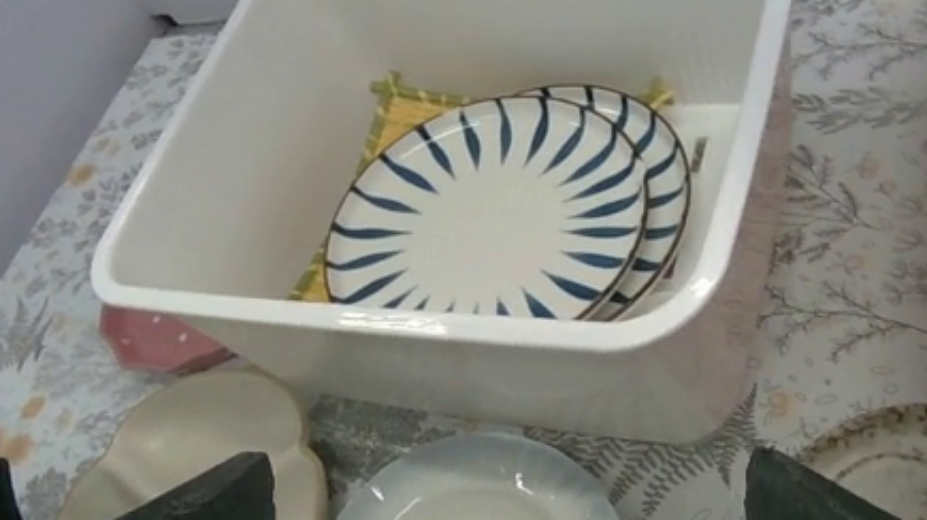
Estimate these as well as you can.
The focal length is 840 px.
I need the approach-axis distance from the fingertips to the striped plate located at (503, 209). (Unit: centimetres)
33.3 centimeters

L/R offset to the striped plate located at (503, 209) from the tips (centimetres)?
left 0.8 centimeters

